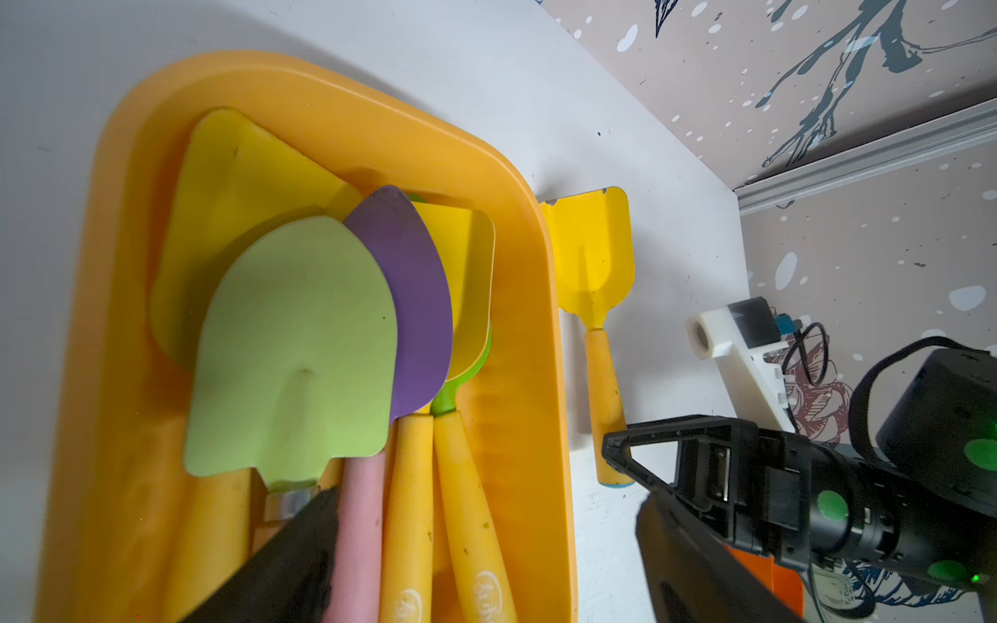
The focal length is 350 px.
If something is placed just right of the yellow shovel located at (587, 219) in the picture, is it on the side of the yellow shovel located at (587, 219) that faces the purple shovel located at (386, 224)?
no
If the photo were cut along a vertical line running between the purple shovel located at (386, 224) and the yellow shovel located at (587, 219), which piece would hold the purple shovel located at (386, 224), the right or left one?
left
